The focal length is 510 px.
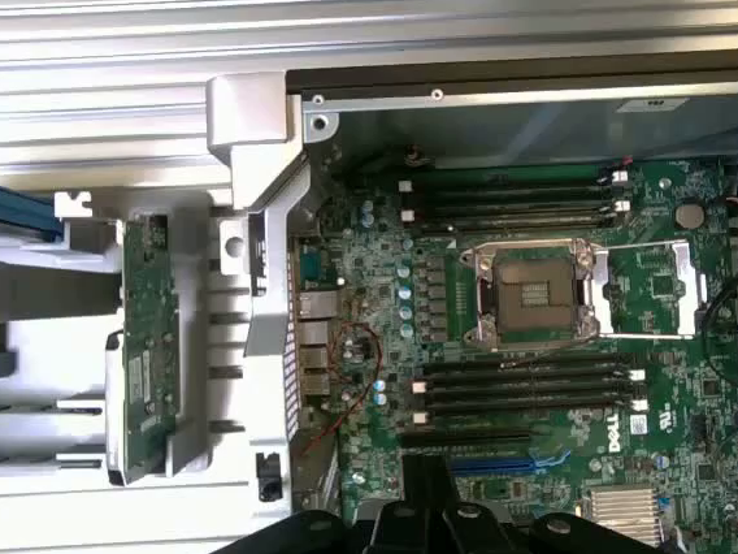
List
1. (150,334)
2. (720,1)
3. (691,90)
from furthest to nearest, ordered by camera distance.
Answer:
(720,1)
(150,334)
(691,90)

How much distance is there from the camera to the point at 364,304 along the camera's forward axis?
0.353 meters

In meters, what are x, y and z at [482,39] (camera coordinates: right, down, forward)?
(0.086, -0.180, 0.384)

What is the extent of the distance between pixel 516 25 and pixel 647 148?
13.8cm

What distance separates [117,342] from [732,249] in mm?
422

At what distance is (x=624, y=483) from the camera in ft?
1.150

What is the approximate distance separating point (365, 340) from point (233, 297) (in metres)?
0.107

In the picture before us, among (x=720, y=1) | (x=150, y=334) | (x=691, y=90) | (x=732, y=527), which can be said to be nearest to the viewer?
(x=691, y=90)

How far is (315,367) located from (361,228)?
0.102 m

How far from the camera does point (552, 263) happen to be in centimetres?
35.9

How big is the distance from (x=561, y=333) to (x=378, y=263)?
13.8 centimetres

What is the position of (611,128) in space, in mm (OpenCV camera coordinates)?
(138, -85, 285)

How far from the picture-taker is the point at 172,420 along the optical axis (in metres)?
0.353

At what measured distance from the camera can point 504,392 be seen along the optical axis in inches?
13.97

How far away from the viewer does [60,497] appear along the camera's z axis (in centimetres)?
38.0

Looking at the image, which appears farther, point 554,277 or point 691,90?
point 554,277

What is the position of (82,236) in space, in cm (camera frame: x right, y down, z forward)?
(-19.8, -2.8, 35.6)

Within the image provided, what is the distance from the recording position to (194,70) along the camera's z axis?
0.394 meters

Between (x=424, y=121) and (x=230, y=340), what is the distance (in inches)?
8.86

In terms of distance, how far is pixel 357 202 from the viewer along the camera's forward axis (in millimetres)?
366

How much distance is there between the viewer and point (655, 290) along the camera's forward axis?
357 millimetres

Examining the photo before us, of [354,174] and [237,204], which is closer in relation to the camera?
[237,204]

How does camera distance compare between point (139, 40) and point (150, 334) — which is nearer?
point (150, 334)
